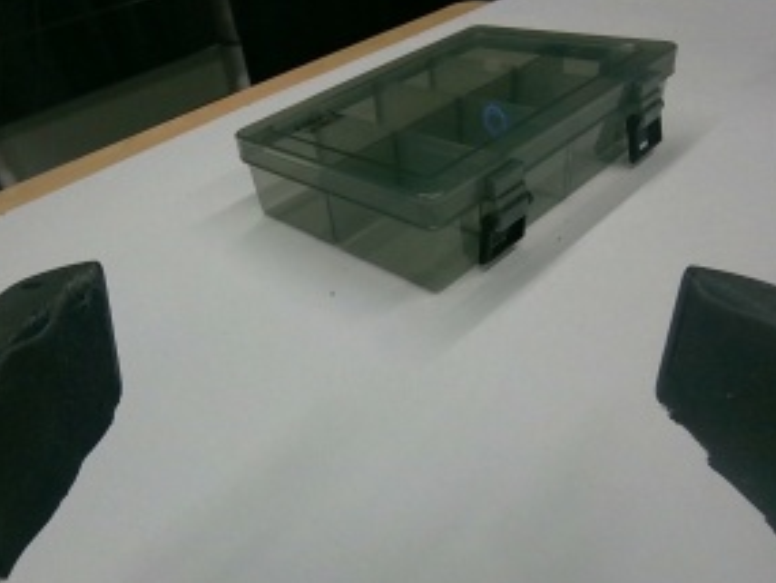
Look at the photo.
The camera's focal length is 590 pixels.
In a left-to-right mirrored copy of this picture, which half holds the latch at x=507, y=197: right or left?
Left.

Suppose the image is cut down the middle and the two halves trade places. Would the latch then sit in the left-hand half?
Yes.

